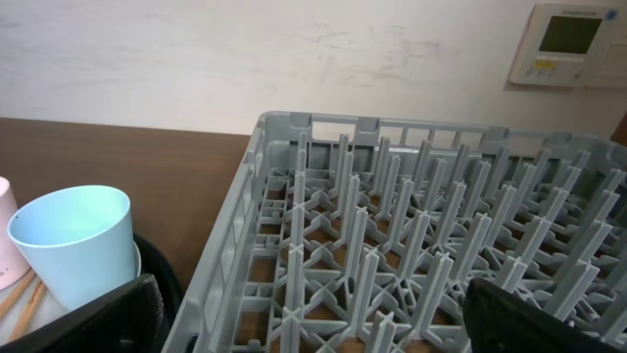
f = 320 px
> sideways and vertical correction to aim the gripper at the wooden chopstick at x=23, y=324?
23 cm to the left, 14 cm down.
